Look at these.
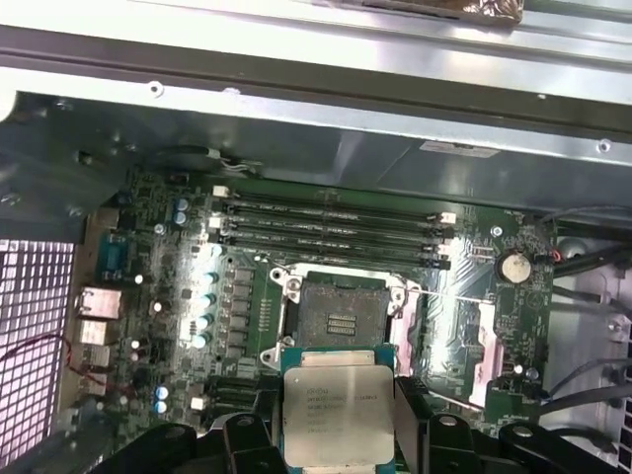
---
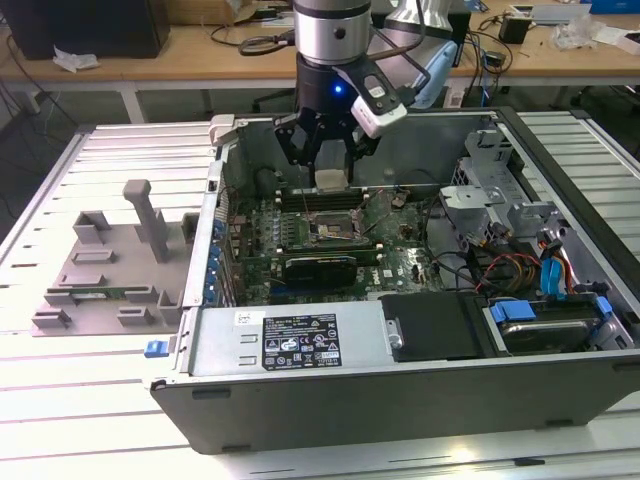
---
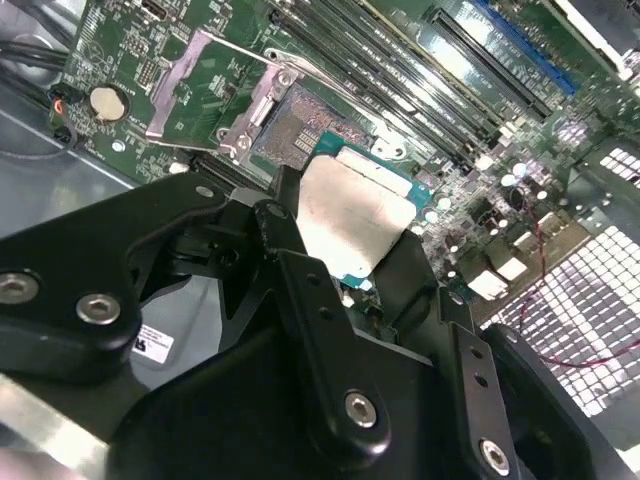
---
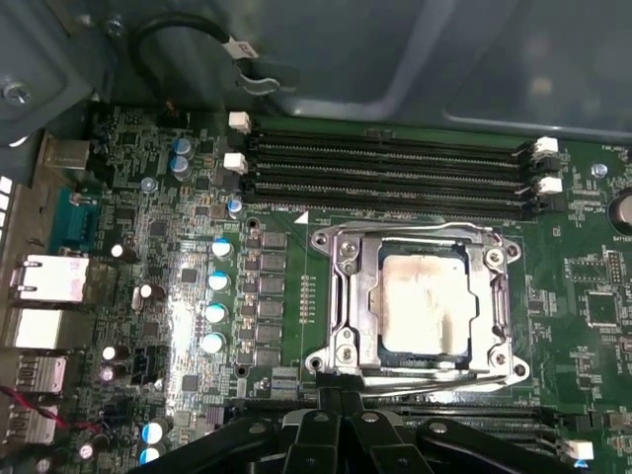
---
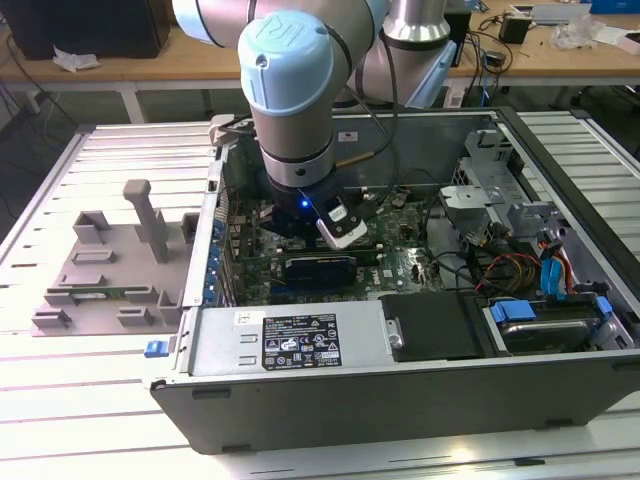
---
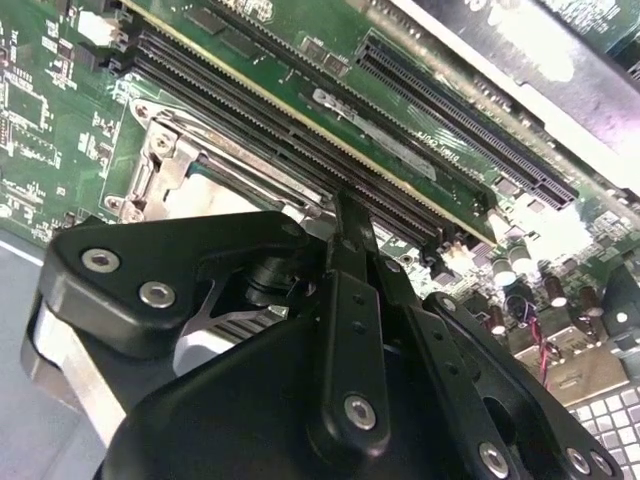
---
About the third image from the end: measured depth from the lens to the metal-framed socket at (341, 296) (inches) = 7
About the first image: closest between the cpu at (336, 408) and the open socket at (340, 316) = cpu
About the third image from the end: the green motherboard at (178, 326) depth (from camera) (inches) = 7
